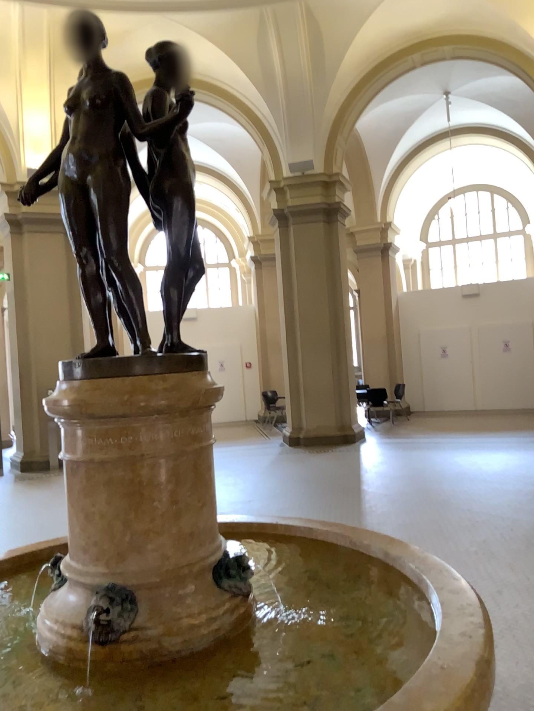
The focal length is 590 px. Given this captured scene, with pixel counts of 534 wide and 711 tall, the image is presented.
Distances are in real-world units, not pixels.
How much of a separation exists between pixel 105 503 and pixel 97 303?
0.57 metres

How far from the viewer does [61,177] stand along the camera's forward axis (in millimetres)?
1685

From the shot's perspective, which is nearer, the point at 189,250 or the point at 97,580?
the point at 97,580

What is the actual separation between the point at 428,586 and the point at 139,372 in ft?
3.55

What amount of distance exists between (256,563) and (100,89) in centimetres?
150

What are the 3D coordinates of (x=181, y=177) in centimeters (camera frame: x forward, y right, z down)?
(177, -26, -53)

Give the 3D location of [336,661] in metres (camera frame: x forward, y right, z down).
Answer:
(1.65, 0.19, 0.86)

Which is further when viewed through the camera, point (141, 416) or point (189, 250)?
point (189, 250)

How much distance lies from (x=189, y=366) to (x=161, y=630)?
713mm

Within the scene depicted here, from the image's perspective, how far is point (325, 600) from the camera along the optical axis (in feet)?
6.57

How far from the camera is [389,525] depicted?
15.0ft

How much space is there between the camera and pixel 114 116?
1663mm

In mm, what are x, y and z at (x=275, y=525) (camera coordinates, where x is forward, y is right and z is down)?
(2551, 31, 741)

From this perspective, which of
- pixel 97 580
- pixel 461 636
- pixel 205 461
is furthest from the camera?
pixel 205 461

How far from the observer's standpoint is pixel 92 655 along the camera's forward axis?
151 cm

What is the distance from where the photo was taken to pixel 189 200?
5.92 feet

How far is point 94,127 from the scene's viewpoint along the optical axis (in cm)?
164

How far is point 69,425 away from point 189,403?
0.34 meters

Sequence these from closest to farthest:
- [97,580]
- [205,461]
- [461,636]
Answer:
[461,636], [97,580], [205,461]

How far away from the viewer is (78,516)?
1652mm

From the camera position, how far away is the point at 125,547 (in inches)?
63.5

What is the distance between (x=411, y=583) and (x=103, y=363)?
1.22 m
